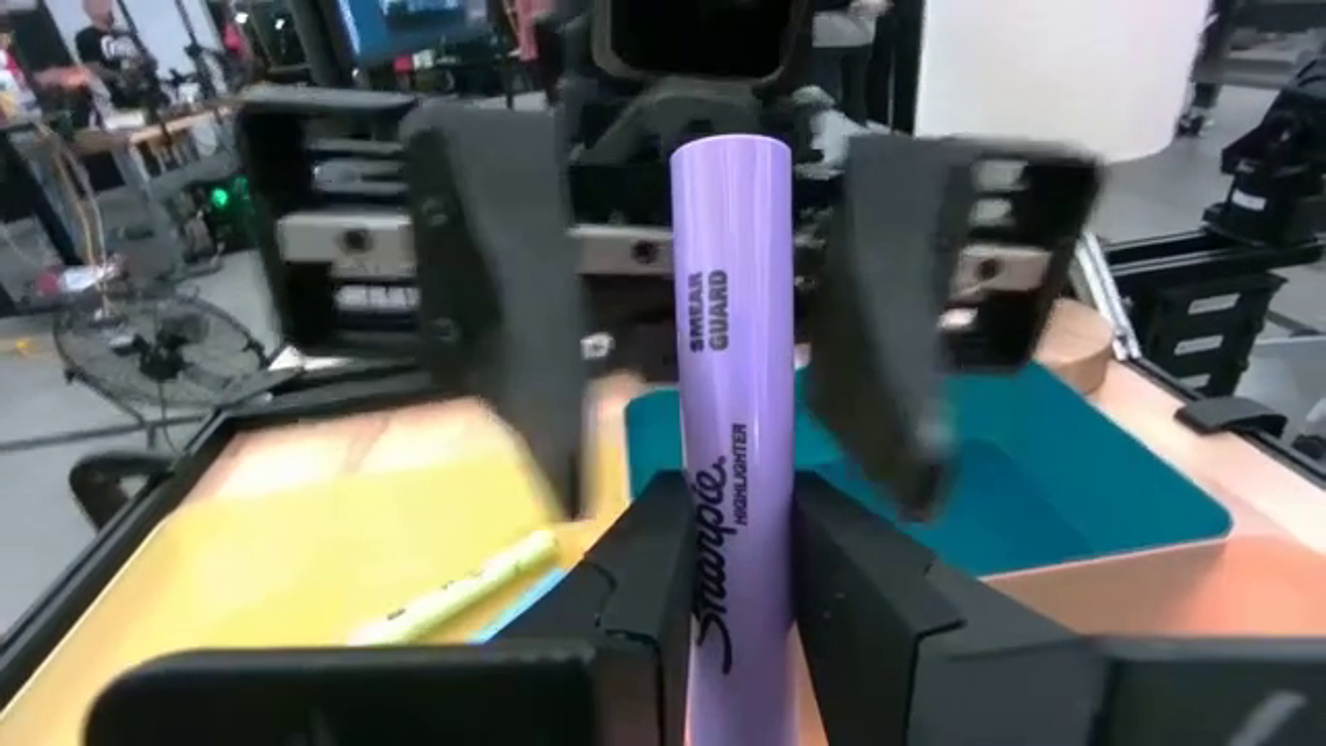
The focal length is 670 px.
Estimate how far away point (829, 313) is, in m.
0.125
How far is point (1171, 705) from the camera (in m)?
0.036
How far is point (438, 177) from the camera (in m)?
0.120
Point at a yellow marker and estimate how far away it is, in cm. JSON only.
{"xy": [444, 601], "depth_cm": 34.3}
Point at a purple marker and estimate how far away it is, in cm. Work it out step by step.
Pixel: (734, 166)
Opposite edges: (685, 442), (792, 439)
Span in pixels = sqrt((792 - 685)**2 + (442 - 439)**2) = 107 px
True span ~ 1.5 cm
Distance = focal length * true span / span in pixels = 670 * 1.5 / 107 = 9.4 cm
